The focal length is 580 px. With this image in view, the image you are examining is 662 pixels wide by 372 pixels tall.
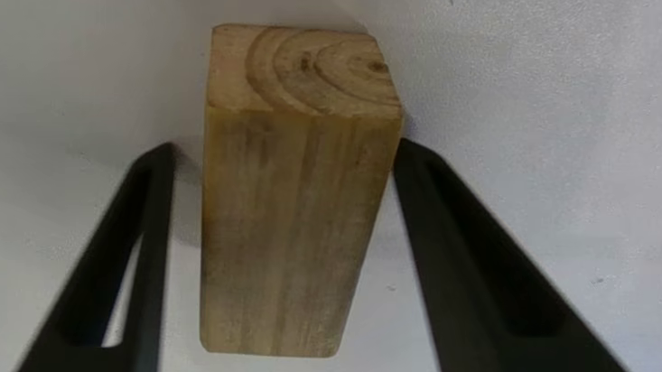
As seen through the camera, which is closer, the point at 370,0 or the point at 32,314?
the point at 370,0

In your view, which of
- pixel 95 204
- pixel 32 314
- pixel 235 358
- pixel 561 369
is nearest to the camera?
pixel 561 369

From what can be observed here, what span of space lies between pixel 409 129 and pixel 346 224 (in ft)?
0.100

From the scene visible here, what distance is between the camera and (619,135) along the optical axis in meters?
0.135

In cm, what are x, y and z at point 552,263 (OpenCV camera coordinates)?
(5.6, 2.0, 15.9)

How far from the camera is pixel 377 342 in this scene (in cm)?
17.3

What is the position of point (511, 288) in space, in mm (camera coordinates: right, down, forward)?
(29, 17, 100)

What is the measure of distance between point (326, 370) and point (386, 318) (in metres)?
0.029

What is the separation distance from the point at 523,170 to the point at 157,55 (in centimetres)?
8.4

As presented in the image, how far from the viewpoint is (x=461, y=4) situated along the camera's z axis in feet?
0.361

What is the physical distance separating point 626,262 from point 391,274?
2.40 inches

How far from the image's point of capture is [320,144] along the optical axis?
9.5 cm

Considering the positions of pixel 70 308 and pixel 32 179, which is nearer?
pixel 70 308

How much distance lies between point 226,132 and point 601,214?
101mm

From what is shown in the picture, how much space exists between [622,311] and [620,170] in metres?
0.055

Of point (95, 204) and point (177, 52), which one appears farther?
point (95, 204)

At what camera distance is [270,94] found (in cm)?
9.3

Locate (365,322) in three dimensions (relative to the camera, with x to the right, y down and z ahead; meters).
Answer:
(0.009, 0.038, 0.166)

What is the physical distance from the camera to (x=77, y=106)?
0.111m

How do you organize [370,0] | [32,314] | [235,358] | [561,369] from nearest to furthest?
[561,369] → [370,0] → [32,314] → [235,358]

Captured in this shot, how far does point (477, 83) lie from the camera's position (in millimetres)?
121

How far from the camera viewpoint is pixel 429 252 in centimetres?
11.0

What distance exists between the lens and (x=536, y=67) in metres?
0.121
